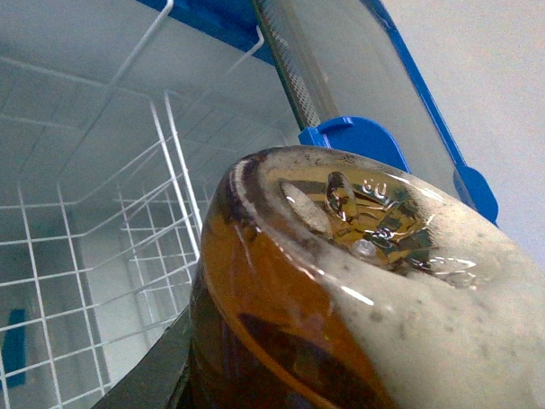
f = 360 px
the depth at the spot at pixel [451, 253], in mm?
Somewhere near 83mm.
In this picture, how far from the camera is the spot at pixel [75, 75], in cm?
Maybe 30.8cm.
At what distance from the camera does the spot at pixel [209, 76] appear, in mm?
Around 375mm.
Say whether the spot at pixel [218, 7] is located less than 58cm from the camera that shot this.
Yes.
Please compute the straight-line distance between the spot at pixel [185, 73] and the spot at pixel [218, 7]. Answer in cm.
approx 7.1cm
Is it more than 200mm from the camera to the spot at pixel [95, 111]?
Yes.
